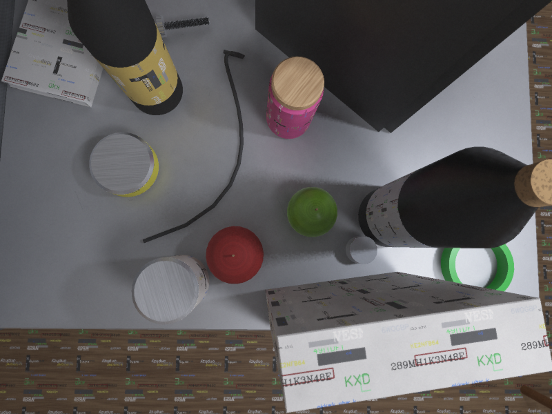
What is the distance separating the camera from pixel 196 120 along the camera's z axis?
1.828 ft

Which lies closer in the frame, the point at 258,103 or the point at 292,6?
the point at 292,6

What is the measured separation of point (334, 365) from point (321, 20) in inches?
14.56

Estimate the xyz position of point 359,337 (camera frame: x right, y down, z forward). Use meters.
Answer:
(0.057, 0.090, 0.265)

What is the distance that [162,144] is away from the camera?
55.1 centimetres

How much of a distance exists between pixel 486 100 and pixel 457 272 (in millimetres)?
265

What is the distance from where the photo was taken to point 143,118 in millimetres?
553

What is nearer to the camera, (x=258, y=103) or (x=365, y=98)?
(x=365, y=98)

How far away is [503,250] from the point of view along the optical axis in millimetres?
539

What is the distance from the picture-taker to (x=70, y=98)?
53.1 cm

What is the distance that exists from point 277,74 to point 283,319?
0.271 m

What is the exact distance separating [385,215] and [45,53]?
508 millimetres

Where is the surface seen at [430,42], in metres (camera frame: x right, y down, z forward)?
(0.142, -0.152, 0.354)

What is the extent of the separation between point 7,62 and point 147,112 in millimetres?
199

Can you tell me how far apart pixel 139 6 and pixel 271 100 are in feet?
0.549

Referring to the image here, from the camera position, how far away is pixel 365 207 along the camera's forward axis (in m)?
0.525

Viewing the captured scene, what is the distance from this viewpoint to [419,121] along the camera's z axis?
57.6cm

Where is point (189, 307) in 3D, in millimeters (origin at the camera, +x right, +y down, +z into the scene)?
(-96, 111, 424)

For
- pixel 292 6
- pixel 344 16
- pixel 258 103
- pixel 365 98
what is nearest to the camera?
pixel 344 16

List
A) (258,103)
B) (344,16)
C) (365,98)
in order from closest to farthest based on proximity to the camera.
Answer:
(344,16) → (365,98) → (258,103)

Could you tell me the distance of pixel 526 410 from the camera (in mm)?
1257

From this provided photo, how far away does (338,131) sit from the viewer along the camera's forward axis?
567 mm
